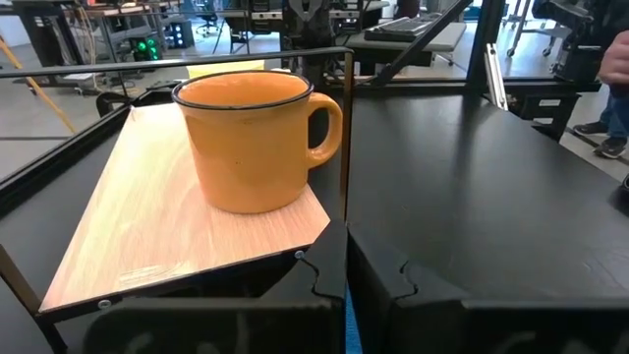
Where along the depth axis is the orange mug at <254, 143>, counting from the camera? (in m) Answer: approx. 0.244 m
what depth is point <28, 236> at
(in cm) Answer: approx. 31.7 cm
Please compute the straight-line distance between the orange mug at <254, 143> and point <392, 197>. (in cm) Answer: approx. 18.6 cm
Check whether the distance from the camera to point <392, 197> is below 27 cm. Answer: no
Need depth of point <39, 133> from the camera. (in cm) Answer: approx. 258.2 cm
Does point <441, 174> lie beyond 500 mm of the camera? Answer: no
